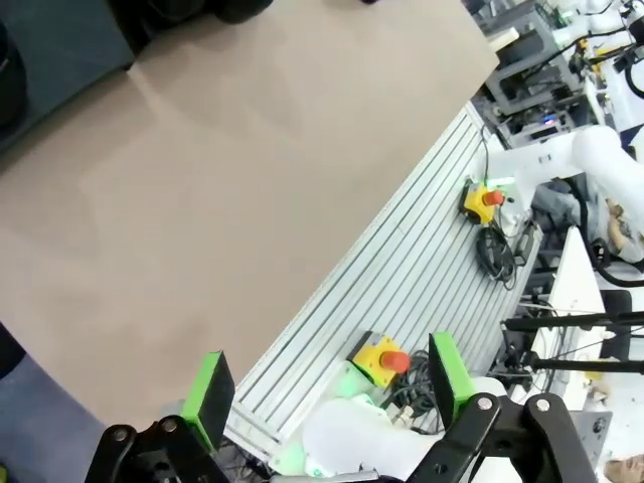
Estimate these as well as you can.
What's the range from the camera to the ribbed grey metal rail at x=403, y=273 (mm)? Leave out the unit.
766
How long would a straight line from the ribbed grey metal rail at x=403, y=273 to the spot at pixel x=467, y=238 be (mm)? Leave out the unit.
253
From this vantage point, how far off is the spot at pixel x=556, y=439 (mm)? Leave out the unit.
74
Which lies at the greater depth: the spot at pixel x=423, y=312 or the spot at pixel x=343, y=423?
spot at pixel x=423, y=312
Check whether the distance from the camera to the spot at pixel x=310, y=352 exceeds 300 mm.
yes
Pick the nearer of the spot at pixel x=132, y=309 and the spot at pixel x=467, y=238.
spot at pixel x=132, y=309
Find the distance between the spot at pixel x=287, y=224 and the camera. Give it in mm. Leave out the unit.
472
